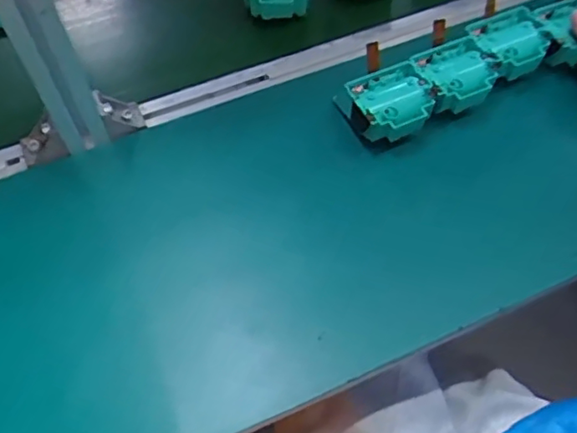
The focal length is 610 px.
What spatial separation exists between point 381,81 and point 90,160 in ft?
0.927

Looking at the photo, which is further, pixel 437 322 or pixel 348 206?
pixel 348 206

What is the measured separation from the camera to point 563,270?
50.8 cm

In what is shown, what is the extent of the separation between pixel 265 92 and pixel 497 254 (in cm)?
27.7

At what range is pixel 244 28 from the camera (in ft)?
2.309

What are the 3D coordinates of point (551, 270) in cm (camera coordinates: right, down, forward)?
(22.1, 4.5, 50.9)

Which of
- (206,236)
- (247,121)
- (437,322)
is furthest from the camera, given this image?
(247,121)

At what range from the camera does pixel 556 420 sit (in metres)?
0.542

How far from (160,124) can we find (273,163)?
0.125m

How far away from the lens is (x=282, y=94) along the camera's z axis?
2.036ft

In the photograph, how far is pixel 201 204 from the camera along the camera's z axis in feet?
1.826

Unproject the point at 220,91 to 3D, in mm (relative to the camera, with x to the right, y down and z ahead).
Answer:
(-71, -131, 633)

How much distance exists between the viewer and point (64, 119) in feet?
1.771

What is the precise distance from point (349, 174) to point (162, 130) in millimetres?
189

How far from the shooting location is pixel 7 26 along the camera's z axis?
449mm

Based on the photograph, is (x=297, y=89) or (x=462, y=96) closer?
(x=462, y=96)

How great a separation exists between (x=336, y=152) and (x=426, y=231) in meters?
0.116

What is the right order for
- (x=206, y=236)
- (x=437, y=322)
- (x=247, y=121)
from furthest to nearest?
(x=247, y=121), (x=206, y=236), (x=437, y=322)

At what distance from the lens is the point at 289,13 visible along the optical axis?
673 millimetres

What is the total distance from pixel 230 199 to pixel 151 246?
0.273 ft

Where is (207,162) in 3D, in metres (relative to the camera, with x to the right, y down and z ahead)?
(-0.076, -0.051, 0.573)

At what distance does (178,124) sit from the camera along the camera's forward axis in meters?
0.600

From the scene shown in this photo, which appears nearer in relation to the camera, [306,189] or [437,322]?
[437,322]
